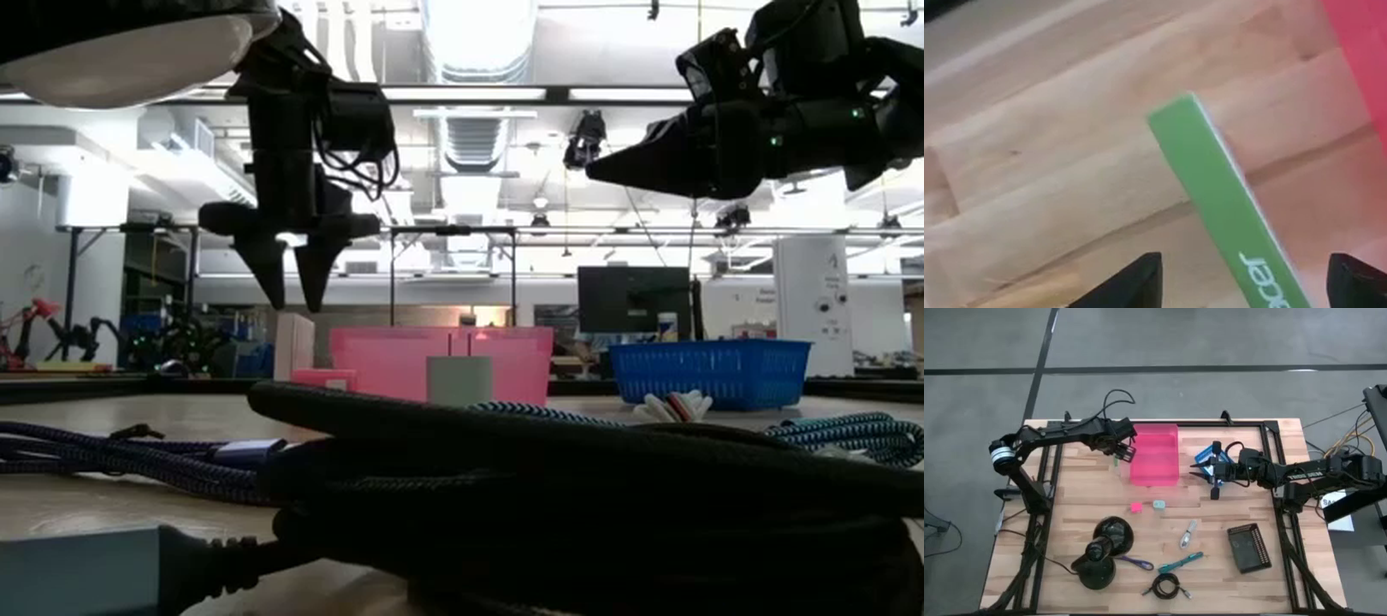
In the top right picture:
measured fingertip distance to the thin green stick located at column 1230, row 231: 1.5 centimetres
